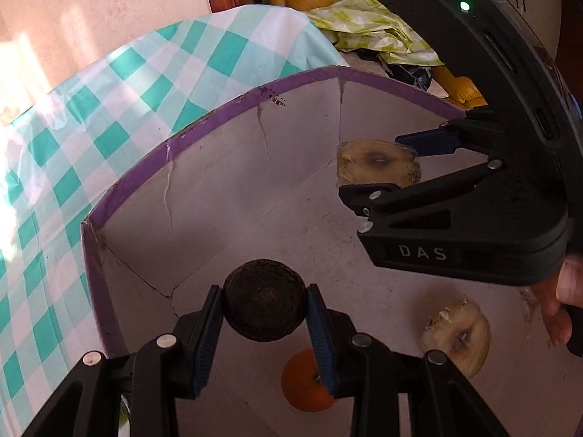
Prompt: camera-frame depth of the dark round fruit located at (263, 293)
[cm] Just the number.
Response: 11.1

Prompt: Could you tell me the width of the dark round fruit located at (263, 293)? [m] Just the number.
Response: 0.037

